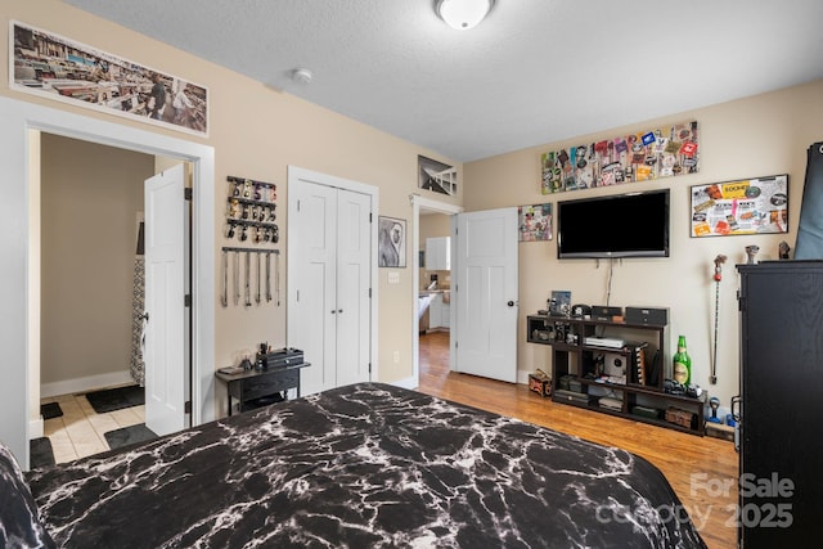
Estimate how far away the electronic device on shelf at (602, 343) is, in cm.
354.6
